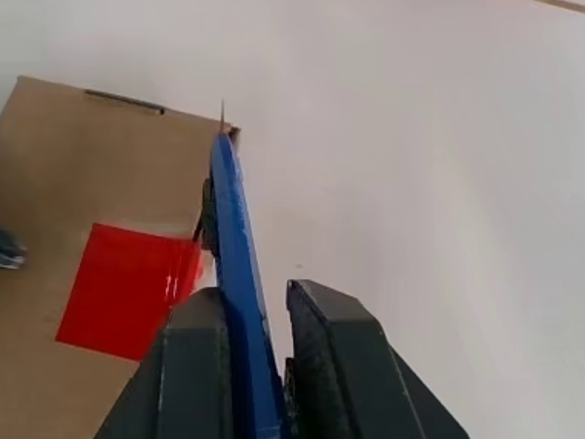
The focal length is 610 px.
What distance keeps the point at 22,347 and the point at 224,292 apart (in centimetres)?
13.2

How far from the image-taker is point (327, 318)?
0.077 m

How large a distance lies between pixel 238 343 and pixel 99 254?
0.139m

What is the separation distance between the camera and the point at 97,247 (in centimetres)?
20.5

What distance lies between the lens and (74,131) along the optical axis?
22.7 centimetres

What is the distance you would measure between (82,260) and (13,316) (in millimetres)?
30

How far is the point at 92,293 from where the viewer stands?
0.647ft

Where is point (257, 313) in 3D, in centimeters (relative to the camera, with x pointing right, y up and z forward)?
(-0.5, -1.3, 8.4)

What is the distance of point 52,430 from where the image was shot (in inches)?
7.03

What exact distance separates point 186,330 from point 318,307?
0.018 metres

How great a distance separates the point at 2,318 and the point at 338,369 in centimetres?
16.1

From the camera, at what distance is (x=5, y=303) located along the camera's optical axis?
19.5cm

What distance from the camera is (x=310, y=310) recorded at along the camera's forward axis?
3.17 inches

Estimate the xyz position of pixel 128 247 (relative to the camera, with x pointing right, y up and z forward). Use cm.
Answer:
(-5.7, -0.9, 20.6)

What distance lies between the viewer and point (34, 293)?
19.7 cm

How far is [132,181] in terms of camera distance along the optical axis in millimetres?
221

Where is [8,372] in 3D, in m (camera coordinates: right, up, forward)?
(-0.091, -0.049, 0.185)
